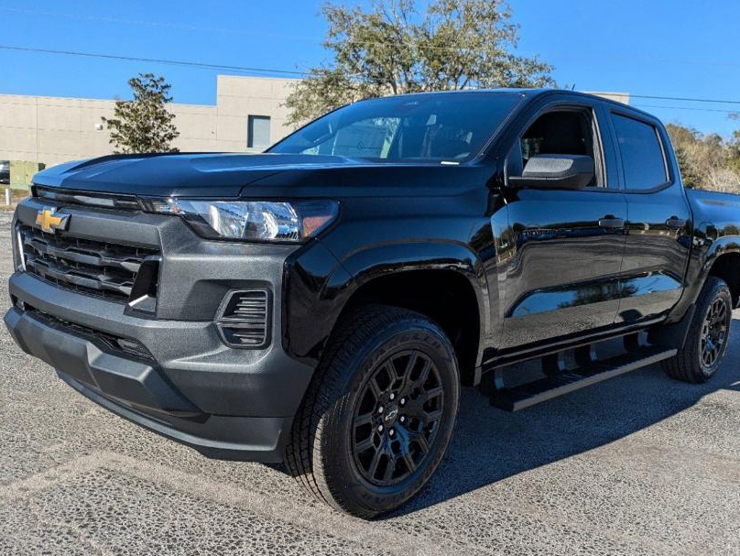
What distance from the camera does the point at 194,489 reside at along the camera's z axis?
3.12m

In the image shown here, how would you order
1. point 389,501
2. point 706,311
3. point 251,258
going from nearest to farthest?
1. point 251,258
2. point 389,501
3. point 706,311

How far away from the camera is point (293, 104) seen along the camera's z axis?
34.6 meters

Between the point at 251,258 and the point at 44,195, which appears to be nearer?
the point at 251,258

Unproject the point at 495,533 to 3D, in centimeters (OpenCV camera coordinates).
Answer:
(51, 103, 290)

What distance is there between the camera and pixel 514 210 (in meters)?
3.36

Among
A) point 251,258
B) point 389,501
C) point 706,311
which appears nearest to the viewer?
point 251,258

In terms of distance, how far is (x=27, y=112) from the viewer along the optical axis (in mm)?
53776

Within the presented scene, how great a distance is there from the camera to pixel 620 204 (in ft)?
13.7

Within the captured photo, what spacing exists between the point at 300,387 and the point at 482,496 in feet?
3.87

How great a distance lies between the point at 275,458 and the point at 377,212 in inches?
39.0

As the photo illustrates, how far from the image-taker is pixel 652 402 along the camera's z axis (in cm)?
497

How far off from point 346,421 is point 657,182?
309cm

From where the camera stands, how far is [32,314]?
10.4 ft

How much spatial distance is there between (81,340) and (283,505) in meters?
1.05

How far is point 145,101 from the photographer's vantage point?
105 ft

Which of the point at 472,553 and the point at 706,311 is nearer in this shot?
the point at 472,553

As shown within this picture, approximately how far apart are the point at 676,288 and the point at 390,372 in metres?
2.87

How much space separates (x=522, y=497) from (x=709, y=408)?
7.63 feet

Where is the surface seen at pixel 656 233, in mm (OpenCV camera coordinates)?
(1797, -281, 4527)

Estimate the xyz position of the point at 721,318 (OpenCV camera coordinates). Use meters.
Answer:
(2.78, 0.32, 5.68)

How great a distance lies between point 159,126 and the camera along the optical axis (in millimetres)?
32515

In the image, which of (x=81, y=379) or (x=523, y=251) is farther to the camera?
(x=523, y=251)
